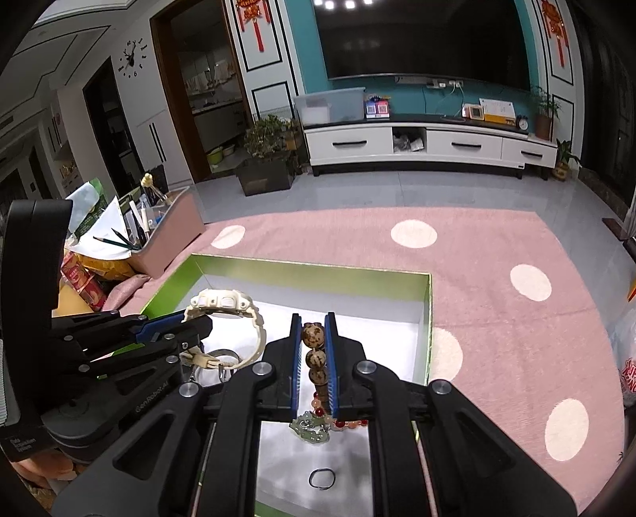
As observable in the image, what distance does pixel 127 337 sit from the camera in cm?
12.8

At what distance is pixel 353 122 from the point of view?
145.1 cm

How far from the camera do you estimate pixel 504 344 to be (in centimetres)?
18.5

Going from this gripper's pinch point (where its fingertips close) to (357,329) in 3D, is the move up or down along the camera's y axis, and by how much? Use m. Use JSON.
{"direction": "down", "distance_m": 0.037}

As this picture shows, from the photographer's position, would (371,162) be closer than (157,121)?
Yes

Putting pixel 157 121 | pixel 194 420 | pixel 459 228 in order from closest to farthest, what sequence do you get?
pixel 194 420, pixel 459 228, pixel 157 121

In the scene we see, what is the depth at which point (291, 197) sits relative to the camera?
158.9 cm

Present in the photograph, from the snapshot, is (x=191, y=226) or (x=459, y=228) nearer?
(x=459, y=228)

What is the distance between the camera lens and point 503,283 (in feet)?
0.795

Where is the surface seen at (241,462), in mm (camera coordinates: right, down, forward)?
(-16, 46, 39)

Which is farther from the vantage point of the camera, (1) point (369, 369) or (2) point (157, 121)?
(2) point (157, 121)

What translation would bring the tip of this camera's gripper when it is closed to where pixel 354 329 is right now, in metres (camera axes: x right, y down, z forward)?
(0.041, 0.037, 0.115)

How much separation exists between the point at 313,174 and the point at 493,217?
163.5 cm

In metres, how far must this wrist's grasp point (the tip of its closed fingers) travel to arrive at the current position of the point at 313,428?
0.110

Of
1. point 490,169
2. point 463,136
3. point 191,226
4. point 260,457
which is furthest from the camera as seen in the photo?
point 490,169

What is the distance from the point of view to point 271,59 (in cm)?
144.8

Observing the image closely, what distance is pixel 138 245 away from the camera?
1.239ft

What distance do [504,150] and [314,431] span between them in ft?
6.444

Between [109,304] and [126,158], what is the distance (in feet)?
13.345

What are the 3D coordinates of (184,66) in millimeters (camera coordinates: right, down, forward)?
(-2046, -3021, 2542)

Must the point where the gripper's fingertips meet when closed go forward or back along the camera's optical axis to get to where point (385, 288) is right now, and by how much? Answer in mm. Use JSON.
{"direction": "forward", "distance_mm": 85}

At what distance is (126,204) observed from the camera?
0.433 metres

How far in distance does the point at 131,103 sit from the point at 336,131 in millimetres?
2497

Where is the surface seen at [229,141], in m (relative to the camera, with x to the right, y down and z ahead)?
(-1.247, -1.697, 3.140)

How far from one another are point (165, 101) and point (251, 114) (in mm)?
1069

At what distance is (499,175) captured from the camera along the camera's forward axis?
139.7 centimetres

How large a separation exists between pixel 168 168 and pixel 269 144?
1.496 meters
